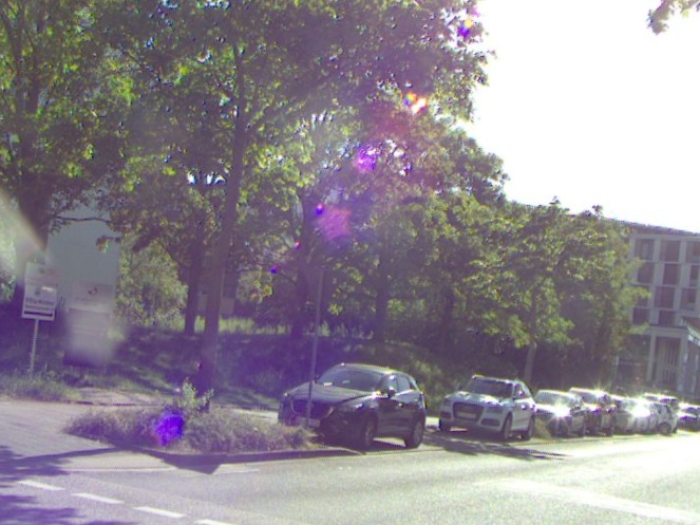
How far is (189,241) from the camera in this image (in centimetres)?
3590

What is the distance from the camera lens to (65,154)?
14949 mm

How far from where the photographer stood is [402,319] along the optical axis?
2451 inches

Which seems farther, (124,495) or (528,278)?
(528,278)

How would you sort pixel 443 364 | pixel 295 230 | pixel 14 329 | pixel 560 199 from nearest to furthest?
pixel 14 329 < pixel 560 199 < pixel 295 230 < pixel 443 364

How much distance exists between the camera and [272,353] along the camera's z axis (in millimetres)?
39394

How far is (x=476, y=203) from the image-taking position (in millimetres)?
48774

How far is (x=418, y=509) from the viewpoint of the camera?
12261mm

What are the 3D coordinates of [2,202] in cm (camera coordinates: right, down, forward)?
(-947, -161, 2768)

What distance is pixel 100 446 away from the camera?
13794mm

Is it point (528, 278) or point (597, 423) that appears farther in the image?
point (597, 423)

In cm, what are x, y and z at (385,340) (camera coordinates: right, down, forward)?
(172, 383, 5328)

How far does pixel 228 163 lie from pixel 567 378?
51749 millimetres

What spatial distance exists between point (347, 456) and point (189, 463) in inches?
202

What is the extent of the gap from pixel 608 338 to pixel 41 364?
5756cm

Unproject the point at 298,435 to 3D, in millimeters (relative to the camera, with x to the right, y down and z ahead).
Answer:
(-903, 2831, 17537)

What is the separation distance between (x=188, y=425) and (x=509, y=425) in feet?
52.1

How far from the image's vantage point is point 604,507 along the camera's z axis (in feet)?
51.1

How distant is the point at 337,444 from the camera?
20755mm

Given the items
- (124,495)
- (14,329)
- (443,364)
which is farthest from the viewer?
(443,364)

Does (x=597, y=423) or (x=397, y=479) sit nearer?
(x=397, y=479)

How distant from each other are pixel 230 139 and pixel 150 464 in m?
5.49

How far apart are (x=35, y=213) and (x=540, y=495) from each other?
17.6 m
